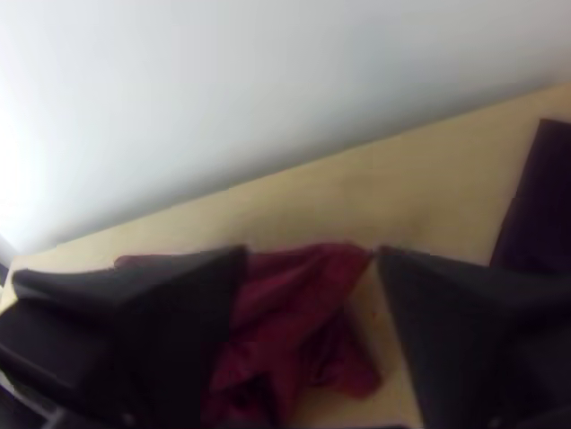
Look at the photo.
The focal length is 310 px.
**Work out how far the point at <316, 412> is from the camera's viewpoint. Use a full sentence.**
The depth of the point at <316, 412> is 16.8 centimeters.

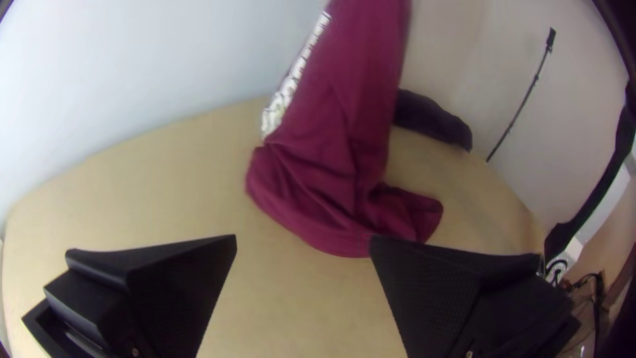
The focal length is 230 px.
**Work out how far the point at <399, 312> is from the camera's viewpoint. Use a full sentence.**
The depth of the point at <399, 312> is 7.8 centimeters.

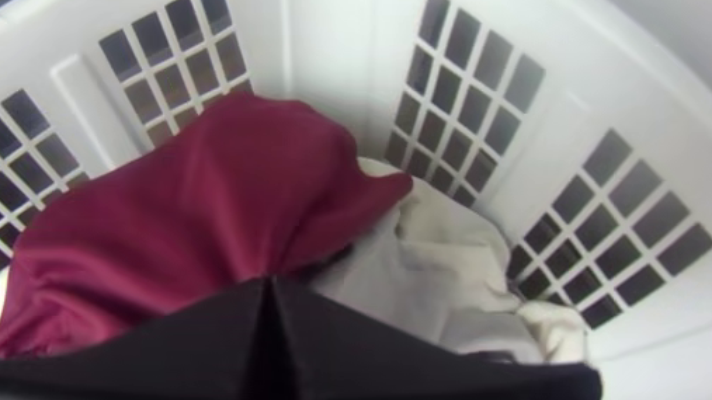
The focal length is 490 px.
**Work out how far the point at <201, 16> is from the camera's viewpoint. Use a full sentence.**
The depth of the point at <201, 16> is 26.4 centimeters.

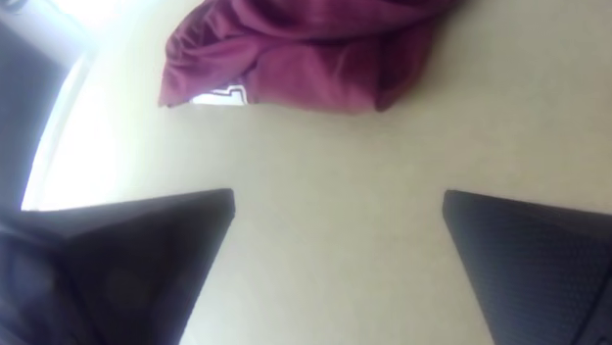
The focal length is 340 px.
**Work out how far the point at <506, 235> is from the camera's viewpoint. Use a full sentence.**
The depth of the point at <506, 235> is 7.0 centimeters.

